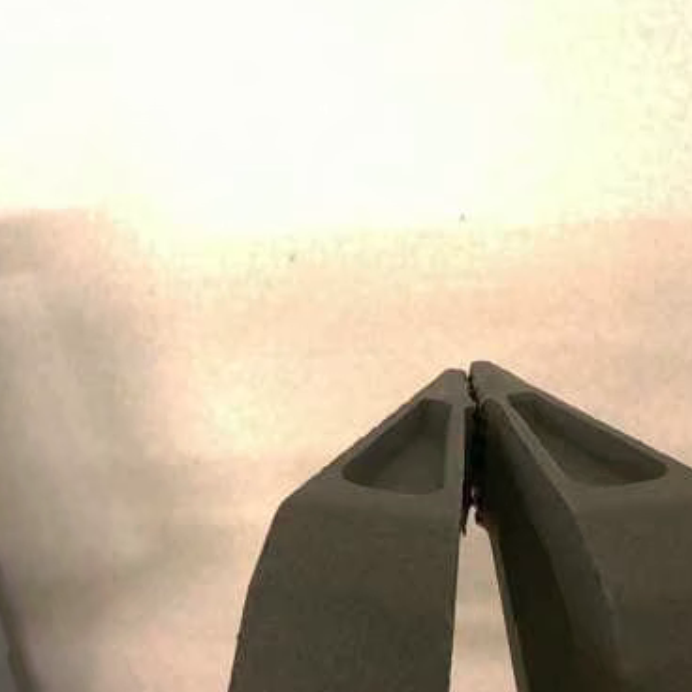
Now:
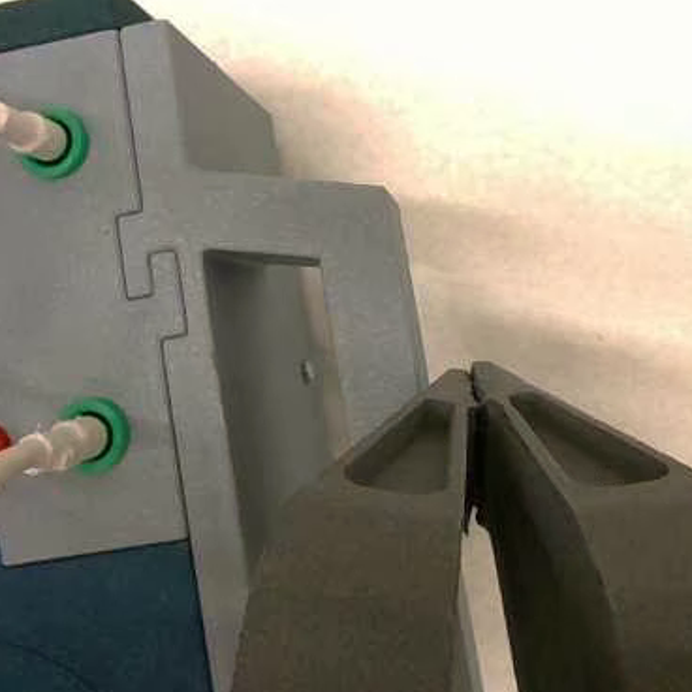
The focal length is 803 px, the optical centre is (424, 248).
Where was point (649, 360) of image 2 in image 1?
[137, 291]
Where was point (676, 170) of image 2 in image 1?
[123, 133]
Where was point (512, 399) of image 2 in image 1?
on the gripper
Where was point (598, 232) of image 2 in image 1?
[73, 202]
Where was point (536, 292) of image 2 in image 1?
[33, 267]
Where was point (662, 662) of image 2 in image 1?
on the gripper
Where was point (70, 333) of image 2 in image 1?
out of view
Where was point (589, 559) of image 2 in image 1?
on the gripper
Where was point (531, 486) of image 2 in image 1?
on the gripper
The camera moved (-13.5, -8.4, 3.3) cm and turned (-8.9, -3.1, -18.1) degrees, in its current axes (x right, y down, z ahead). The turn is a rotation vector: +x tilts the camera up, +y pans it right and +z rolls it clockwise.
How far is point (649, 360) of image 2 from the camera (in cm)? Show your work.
Same point in image 1: (137, 291)
Lens distortion: small
With the camera's turn undone = (137, 291) rotated by (8.9, 3.1, 18.1) degrees = (202, 84)
Shift in x = 202 - 649 = -447 px
Pixels from centre = 202 - 424 = -222 px
Depth = (focal length × move right - pixels from centre × move ahead) / shift = (803 × (-13.5) - (-222) × 3.3) / (-447) = (-10840.5 - (-732.6)) / (-447) = -10107.9 / (-447) = 22.6 cm
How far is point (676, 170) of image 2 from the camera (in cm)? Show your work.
Same point in image 1: (123, 133)
Lens distortion: small
With the camera's turn undone = (123, 133) rotated by (8.9, 3.1, 18.1) degrees = (230, -78)
Shift in x = 230 - 676 = -446 px
Pixels from centre = 230 - 424 = -194 px
Depth = (focal length × move right - pixels from centre × move ahead) / shift = (803 × (-13.5) - (-194) × 3.3) / (-446) = (-10840.5 - (-640.2)) / (-446) = -10200.3 / (-446) = 22.9 cm
